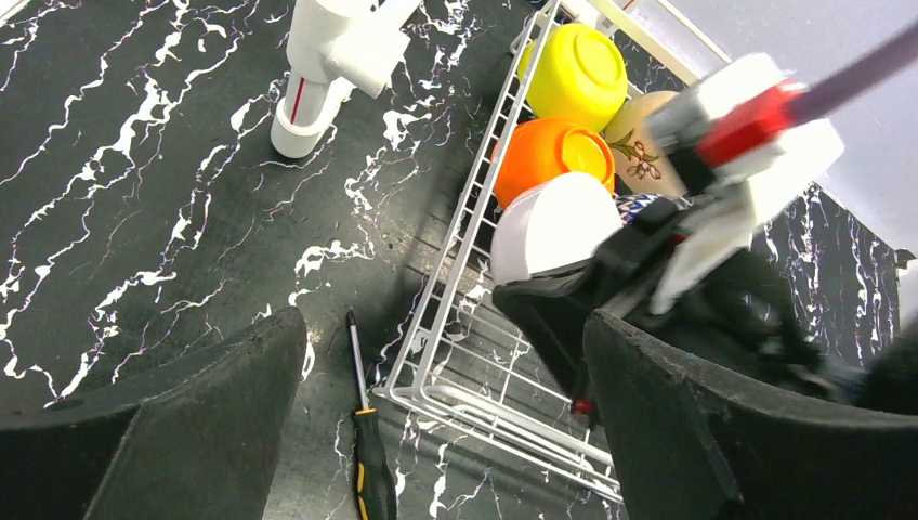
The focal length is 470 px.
the beige bowl at 645,170 distance (gripper tips)	37 cm
sideways move to the dish rack at 470,378	2 cm right
sideways alignment to the orange bowl at 555,146	8 cm right
sideways offset of the black-and-yellow screwdriver at 374,479 from fingertips	5 cm left
end effector lateral offset to the white bowl at 559,219	7 cm right
